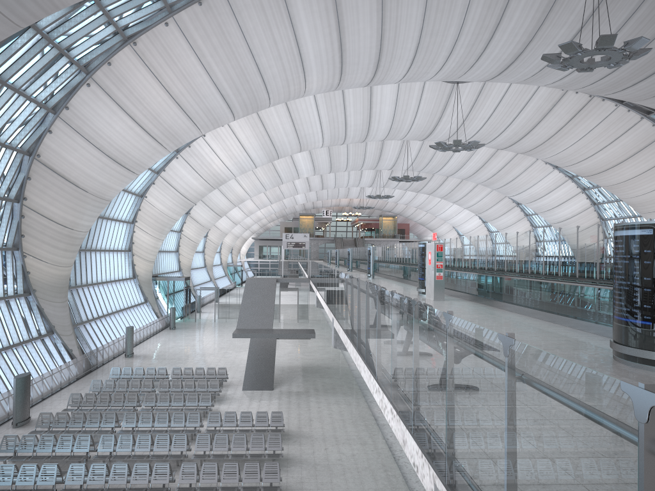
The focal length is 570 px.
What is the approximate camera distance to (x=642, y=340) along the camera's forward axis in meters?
7.18

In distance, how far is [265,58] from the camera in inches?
1061

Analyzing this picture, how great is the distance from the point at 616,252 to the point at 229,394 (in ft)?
68.4

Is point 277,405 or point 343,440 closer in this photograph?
point 343,440

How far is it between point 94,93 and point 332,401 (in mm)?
17042

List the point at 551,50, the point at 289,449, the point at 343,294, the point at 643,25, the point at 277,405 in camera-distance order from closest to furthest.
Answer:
the point at 343,294, the point at 289,449, the point at 277,405, the point at 643,25, the point at 551,50

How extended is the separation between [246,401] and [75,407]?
6.90 meters

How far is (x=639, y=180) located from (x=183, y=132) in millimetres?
39183

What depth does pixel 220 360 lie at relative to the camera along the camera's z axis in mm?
33701

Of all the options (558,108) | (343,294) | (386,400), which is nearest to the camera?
(386,400)

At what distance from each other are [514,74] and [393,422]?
31.6 meters

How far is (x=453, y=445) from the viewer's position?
130 inches

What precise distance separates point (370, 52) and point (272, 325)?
14382 mm

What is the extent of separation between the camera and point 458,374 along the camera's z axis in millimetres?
3217

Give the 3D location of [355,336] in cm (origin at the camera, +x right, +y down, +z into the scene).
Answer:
(42, 137, 853)

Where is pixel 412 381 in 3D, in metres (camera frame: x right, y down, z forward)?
(0.67, 1.07, 4.44)

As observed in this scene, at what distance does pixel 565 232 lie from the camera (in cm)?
1503

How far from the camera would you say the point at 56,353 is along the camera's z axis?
2834 cm

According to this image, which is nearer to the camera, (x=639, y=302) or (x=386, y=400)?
(x=386, y=400)

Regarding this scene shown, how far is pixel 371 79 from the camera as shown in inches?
1266

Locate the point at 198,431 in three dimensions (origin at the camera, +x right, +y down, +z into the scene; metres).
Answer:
(-4.37, 6.32, 19.22)

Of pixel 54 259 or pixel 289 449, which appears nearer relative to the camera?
pixel 289 449

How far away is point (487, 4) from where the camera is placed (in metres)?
26.1
